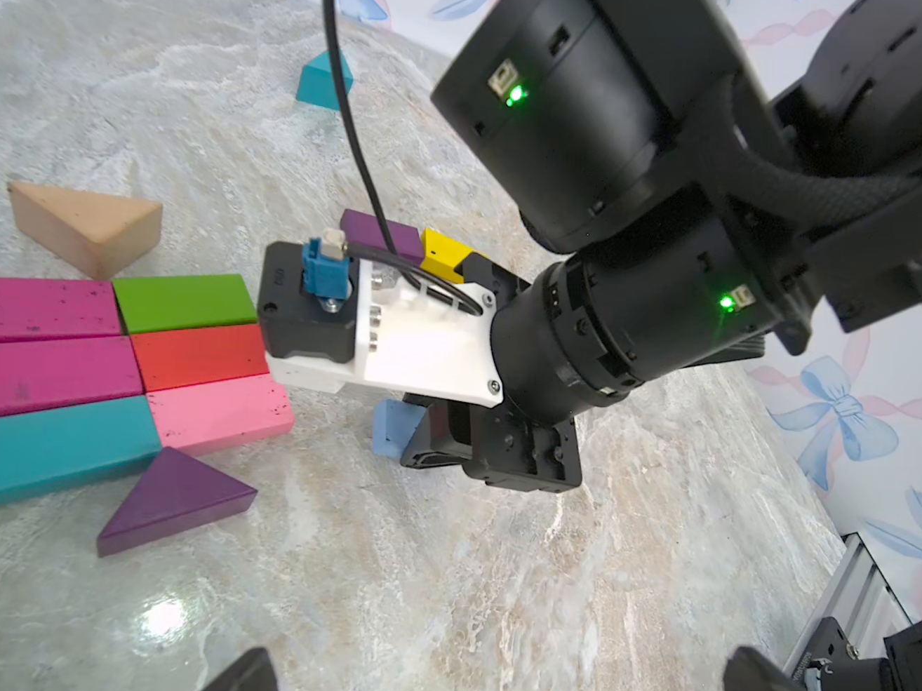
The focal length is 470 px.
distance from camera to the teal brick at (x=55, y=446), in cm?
around 19.1 centimetres
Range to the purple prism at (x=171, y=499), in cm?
around 19.3 centimetres
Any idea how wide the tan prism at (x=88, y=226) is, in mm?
around 35 millimetres
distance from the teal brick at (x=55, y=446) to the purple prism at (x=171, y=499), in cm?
around 5.0 centimetres
